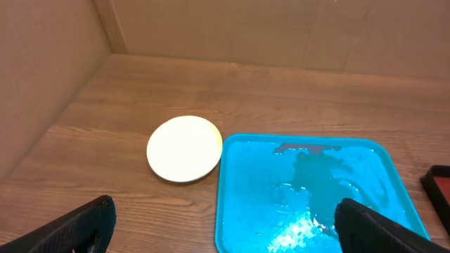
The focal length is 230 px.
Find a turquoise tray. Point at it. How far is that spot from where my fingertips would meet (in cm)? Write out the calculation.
Where the fingertips would meet: pixel (223, 208), depth ≈ 9.5 cm
Turquoise tray: pixel (290, 175), depth ≈ 54.1 cm
Ahead = object depth − fingertip depth = 54.1 − 9.5 = 44.6 cm
Right of the fingertips ≈ 15.2 cm
Down from the fingertips ≈ 8.0 cm
Distance = √(ahead² + right² + down²) = √(44.6² + 15.2² + 8.0²) = 47.8 cm
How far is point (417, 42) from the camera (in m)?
0.699
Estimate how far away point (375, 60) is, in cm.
76.2
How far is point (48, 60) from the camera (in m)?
0.645
